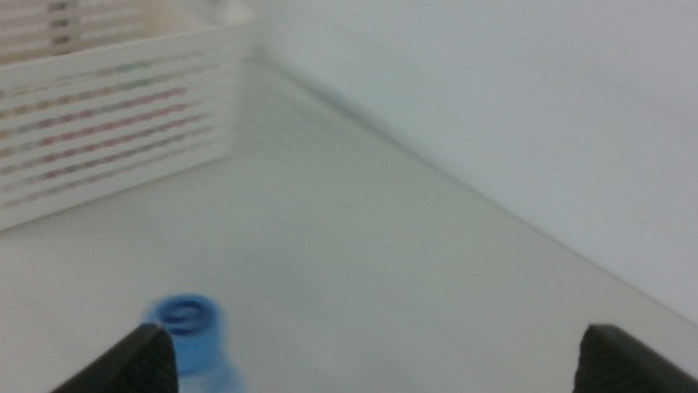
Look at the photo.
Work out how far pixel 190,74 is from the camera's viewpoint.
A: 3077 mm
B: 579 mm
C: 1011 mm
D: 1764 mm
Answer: B: 579 mm
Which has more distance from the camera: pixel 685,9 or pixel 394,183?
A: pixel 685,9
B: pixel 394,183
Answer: B: pixel 394,183
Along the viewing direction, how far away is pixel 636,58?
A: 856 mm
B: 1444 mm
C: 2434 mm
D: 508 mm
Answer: D: 508 mm
